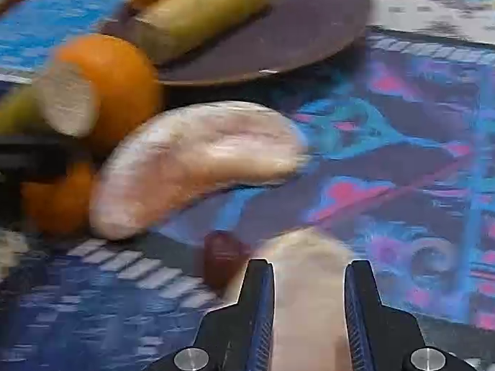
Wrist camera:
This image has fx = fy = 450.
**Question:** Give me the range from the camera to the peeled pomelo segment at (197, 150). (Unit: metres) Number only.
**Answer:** 0.195

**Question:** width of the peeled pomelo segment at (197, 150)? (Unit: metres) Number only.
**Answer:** 0.042

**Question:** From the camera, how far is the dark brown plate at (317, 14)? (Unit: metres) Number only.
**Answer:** 0.298

